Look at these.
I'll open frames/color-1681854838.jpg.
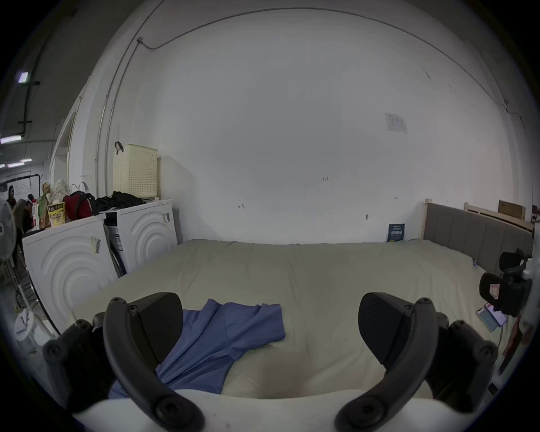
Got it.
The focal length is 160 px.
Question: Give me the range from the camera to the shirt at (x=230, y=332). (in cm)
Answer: 37.7

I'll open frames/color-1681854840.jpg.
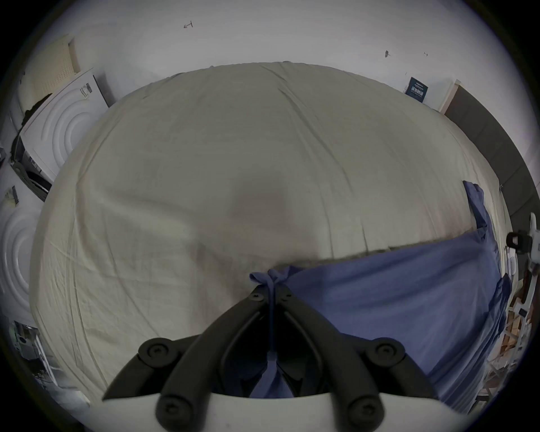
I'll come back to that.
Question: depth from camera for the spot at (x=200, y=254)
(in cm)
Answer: 12.5

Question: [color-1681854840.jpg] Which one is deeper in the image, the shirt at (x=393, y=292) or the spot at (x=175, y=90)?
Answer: spot at (x=175, y=90)

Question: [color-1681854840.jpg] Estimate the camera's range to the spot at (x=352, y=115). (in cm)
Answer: 22.8

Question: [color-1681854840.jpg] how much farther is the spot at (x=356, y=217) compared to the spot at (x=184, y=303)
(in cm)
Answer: 3.4

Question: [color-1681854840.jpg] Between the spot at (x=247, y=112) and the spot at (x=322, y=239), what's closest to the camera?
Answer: spot at (x=322, y=239)

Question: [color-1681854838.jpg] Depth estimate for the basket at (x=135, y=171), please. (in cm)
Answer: 97.1

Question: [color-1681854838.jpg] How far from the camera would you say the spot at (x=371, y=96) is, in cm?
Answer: 90.4

